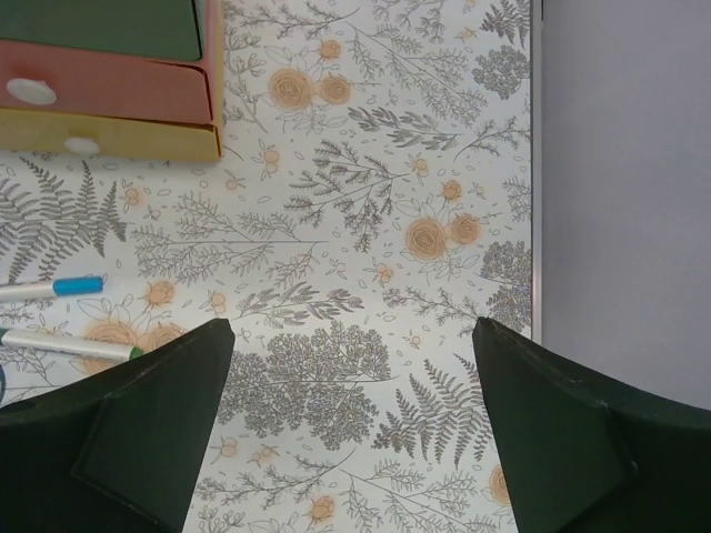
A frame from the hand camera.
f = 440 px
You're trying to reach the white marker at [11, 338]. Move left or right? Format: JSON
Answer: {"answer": "left"}
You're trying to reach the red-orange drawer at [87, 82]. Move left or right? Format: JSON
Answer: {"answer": "left"}
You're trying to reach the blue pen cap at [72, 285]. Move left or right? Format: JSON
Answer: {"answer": "left"}
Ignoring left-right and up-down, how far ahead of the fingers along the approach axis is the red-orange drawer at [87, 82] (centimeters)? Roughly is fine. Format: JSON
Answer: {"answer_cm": 15}
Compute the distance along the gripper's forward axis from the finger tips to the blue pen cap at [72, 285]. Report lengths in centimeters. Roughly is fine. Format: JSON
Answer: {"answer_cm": 12}
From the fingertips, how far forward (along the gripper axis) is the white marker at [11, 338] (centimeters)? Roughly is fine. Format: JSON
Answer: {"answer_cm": 8}
